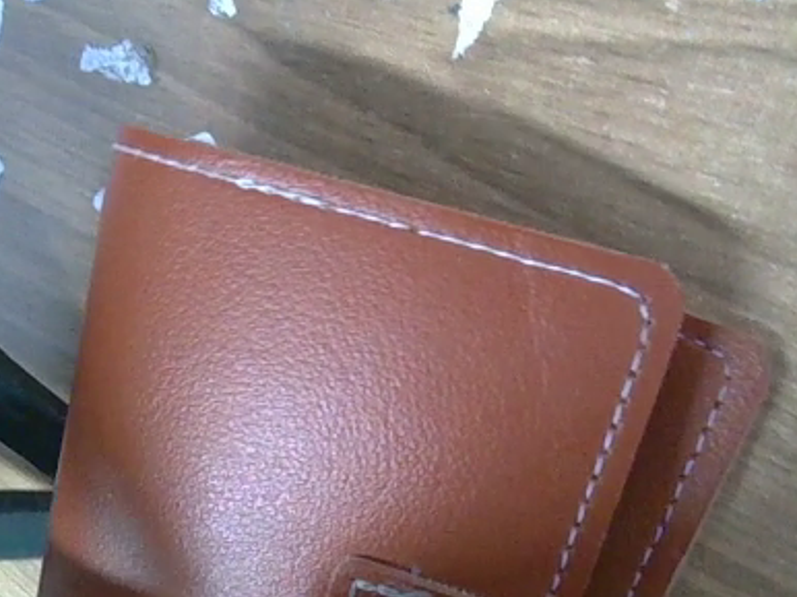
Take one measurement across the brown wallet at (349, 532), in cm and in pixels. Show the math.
True span ≈ 7.8 cm
Edge pixels: (59, 483), (667, 587)
Span in pixels = √((667 − 59)² + (587 − 483)²) = 617 px
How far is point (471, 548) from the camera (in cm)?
9.0
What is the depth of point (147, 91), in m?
0.136
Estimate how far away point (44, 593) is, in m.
0.114
